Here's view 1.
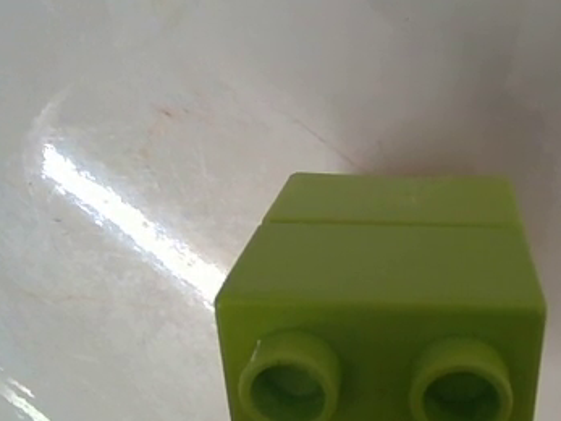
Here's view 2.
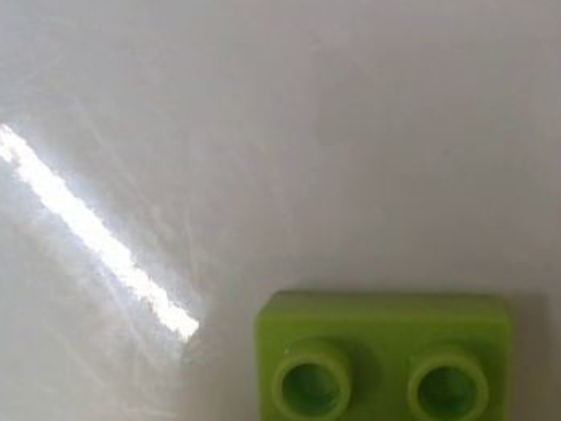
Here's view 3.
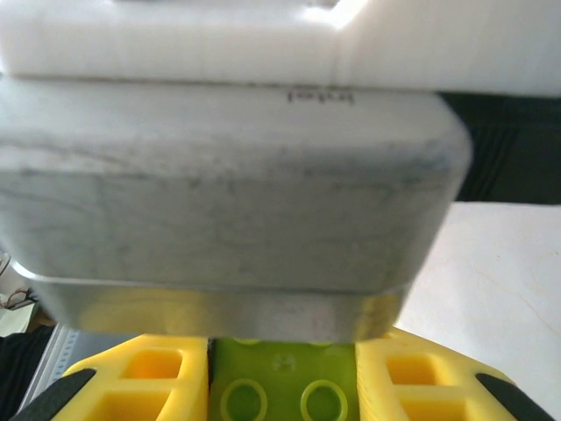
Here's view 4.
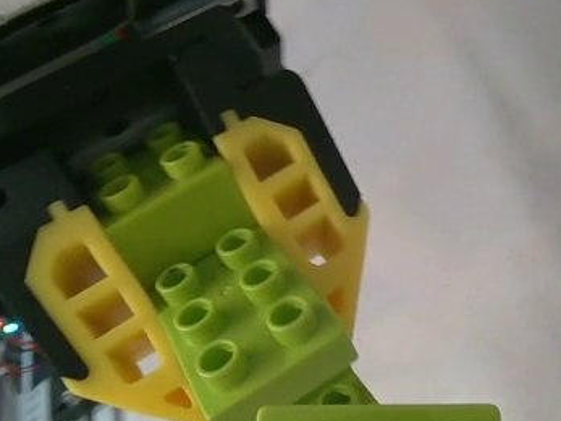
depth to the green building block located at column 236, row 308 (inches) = 5.5
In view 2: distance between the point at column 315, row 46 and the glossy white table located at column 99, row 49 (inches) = 1.1
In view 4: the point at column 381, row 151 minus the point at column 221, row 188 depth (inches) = 9.3
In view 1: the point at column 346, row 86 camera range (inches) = 5.1
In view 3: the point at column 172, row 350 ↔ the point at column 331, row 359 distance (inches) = 1.3
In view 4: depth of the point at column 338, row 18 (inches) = 18.8
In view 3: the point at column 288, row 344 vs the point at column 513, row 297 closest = point at column 288, row 344
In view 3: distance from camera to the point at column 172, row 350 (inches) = 2.8
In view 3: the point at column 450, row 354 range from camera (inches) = 2.7
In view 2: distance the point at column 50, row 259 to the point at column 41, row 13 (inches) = 1.3
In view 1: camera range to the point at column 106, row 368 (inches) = 6.5
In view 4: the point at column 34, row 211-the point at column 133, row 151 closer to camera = point at column 34, row 211
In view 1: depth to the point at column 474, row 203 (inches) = 3.4
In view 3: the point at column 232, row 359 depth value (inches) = 2.8
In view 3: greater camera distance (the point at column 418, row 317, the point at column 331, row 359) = point at column 418, row 317
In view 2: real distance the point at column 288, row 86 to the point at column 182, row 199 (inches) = 0.8
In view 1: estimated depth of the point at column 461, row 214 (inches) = 3.2
